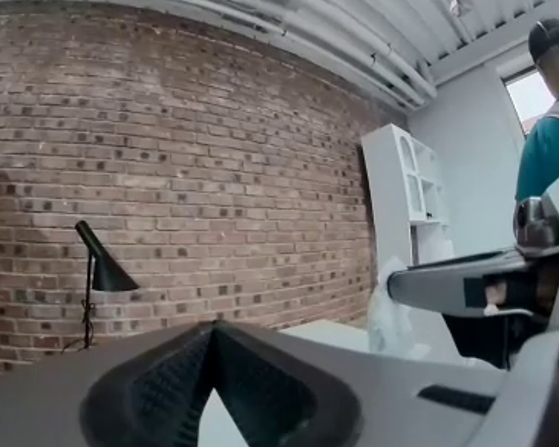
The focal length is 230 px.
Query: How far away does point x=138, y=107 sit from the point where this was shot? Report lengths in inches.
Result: 31.3 in
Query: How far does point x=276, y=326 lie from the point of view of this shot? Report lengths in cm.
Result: 112.3 cm
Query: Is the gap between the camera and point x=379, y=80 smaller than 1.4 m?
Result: no
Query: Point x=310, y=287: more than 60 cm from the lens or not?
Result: yes
